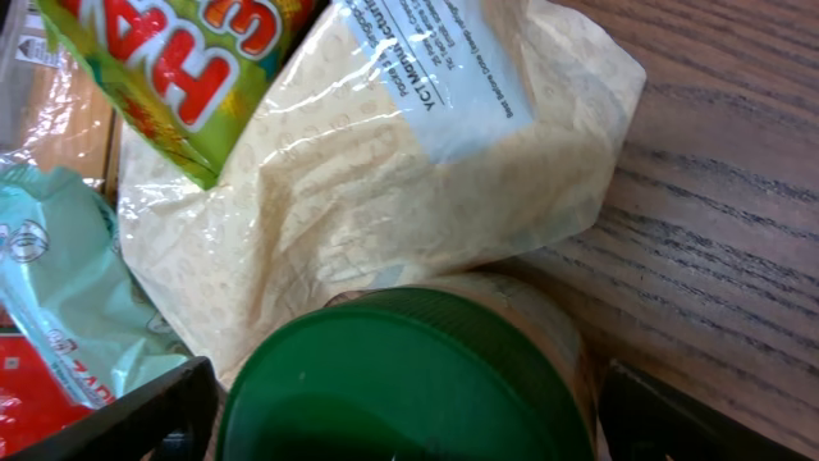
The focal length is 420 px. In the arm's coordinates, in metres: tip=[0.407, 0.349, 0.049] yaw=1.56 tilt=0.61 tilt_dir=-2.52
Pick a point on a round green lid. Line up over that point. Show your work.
Round green lid: pixel (399, 377)
Going straight down, the gripper lands at: (405, 381)
Error right in the picture ≈ 0.012 m
Error up in the picture ≈ 0.011 m
Picture right, in the arm's axes = (cos(yaw), sin(yaw)) = (cos(1.56), sin(1.56)) = (0.011, 1.000)
Picture up, in the arm's axes = (-sin(yaw), cos(yaw)) = (-1.000, 0.011)
Move = error right × picture right + error up × picture up = 0.012 × (0.011, 1.000) + 0.011 × (-1.000, 0.011) = (-0.011, 0.012) m
New position = tip + move = (0.407, 0.349) + (-0.011, 0.012) = (0.396, 0.361) m
Distance to move = √((-0.011)² + 0.012²) = 0.016 m
Lined up before moving (within 0.02 m)? 0.016 < 0.02, so yes
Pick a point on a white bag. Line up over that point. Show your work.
White bag: pixel (422, 160)
Going straight down, the gripper lands at: (405, 381)
Error right in the picture ≈ -0.002 m
Error up in the picture ≈ 0.054 m
Picture right, in the arm's axes = (cos(yaw), sin(yaw)) = (cos(1.56), sin(1.56)) = (0.011, 1.000)
Picture up, in the arm's axes = (-sin(yaw), cos(yaw)) = (-1.000, 0.011)
Move = error right × picture right + error up × picture up = -0.002 × (0.011, 1.000) + 0.054 × (-1.000, 0.011) = (-0.054, -0.001) m
New position = tip + move = (0.407, 0.349) + (-0.054, -0.001) = (0.353, 0.348) m
Distance to move = √((-0.054)² + (-0.001)²) = 0.054 m
Lined up before moving (within 0.02 m)? 0.054 ≥ 0.02, so no
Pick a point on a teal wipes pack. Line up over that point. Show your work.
Teal wipes pack: pixel (106, 343)
Going straight down, the gripper lands at: (405, 381)
Error right in the picture ≈ -0.127 m
Error up in the picture ≈ -0.005 m (measured parallel to the ground, though from here the point appears above the landing spot)
Picture right, in the arm's axes = (cos(yaw), sin(yaw)) = (cos(1.56), sin(1.56)) = (0.011, 1.000)
Picture up, in the arm's axes = (-sin(yaw), cos(yaw)) = (-1.000, 0.011)
Move = error right × picture right + error up × picture up = -0.127 × (0.011, 1.000) + (-0.005) × (-1.000, 0.011) = (0.004, -0.127) m
New position = tip + move = (0.407, 0.349) + (0.004, -0.127) = (0.411, 0.222) m
Distance to move = √(0.004² + (-0.127)²) = 0.127 m
Lined up before moving (within 0.02 m)? 0.127 ≥ 0.02, so no
